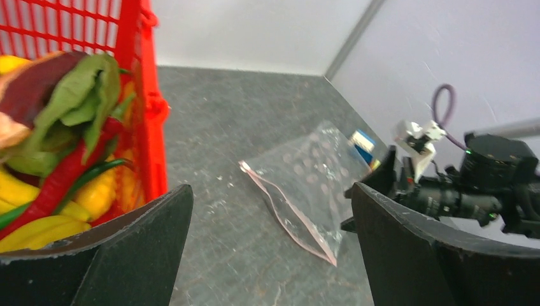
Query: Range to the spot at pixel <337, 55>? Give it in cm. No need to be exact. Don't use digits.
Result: one hundred two centimetres
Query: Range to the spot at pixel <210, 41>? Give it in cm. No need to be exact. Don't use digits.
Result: seventy-three centimetres
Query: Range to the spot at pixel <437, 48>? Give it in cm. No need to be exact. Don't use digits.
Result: seventy-eight centimetres
